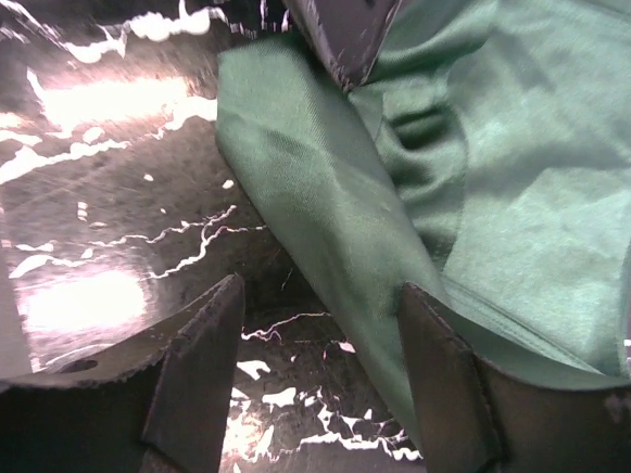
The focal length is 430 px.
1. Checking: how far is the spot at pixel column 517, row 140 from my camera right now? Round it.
roughly 8 in
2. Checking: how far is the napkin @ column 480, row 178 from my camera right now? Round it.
roughly 8 in
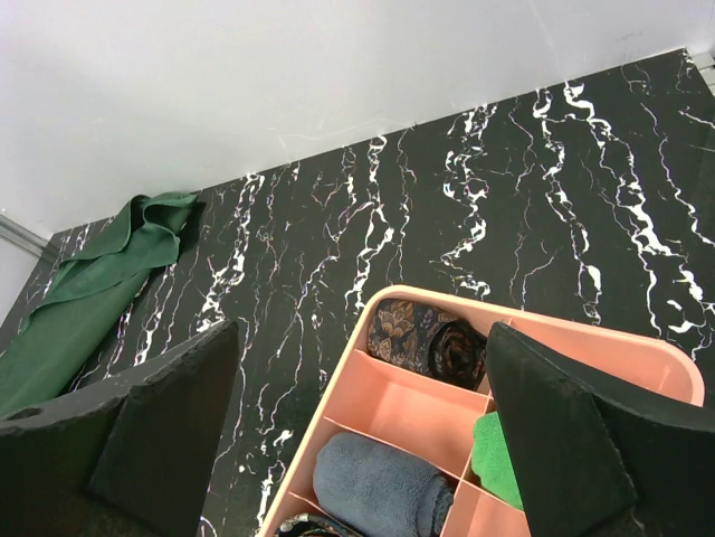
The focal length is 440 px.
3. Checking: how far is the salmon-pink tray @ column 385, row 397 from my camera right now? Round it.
roughly 16 in
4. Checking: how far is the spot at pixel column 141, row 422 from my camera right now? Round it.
roughly 3 in
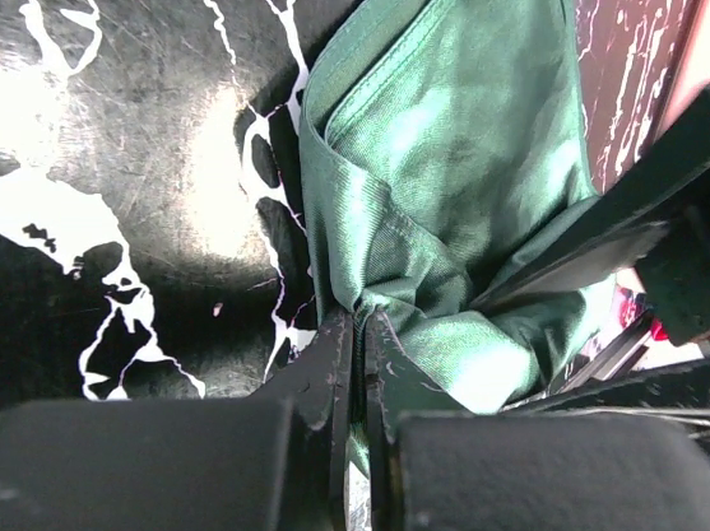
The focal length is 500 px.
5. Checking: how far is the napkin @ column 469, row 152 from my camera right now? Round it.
roughly 7 in
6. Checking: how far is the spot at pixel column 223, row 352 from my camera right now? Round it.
roughly 5 in
